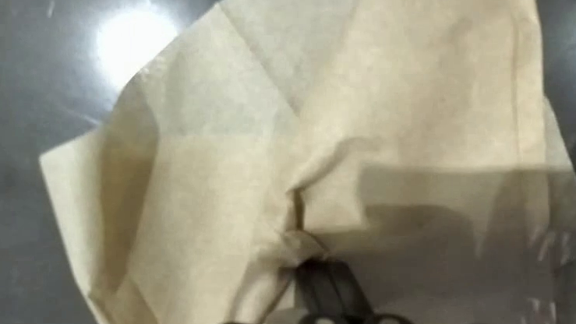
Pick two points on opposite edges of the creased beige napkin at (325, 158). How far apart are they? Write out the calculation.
Physical span ≈ 14.7 cm
Edge pixels: (46, 179), (562, 142)
Span in pixels = √((562 - 46)² + (179 - 142)²) = 517 px
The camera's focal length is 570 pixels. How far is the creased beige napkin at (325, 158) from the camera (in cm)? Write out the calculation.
Distance from the camera = focal length × physical span / span in pixels = 570 × 14.7 / 517 = 16.2 cm
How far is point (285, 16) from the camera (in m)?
0.16
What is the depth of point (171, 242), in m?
0.18
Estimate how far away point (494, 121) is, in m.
0.16
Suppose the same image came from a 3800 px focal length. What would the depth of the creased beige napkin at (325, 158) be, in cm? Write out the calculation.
Distance from the camera = focal length × physical span / span in pixels = 3800 × 14.7 / 517 = 108.0 cm
